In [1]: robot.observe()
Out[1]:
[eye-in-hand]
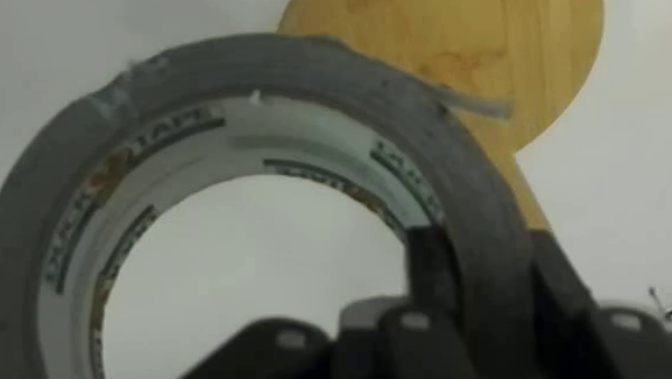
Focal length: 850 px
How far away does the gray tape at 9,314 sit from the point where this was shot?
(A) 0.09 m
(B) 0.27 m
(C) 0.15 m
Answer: C
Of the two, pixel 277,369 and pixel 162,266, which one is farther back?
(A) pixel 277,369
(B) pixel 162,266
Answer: B
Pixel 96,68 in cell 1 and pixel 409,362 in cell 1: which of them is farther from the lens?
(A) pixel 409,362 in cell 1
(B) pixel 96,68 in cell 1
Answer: B
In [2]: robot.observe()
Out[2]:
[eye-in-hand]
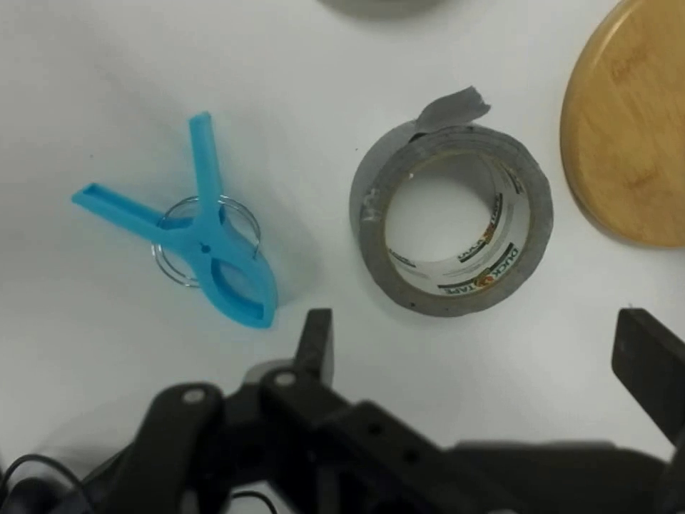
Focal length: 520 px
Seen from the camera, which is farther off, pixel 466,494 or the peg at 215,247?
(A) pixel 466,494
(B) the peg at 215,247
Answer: B
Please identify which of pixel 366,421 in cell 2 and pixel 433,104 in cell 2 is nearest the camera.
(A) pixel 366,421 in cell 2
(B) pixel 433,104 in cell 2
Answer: A
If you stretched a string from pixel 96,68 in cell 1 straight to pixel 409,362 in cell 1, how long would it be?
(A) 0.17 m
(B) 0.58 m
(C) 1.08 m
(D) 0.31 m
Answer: D
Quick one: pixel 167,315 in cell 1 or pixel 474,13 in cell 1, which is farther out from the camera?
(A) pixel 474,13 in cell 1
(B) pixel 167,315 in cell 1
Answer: B
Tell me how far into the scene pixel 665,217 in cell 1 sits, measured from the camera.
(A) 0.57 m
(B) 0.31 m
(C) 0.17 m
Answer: A
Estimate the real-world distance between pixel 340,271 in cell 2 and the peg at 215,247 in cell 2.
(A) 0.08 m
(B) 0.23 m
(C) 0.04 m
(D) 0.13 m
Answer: A
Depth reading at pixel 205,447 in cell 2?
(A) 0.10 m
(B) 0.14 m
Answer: A
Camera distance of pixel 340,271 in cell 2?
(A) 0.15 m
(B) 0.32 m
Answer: B
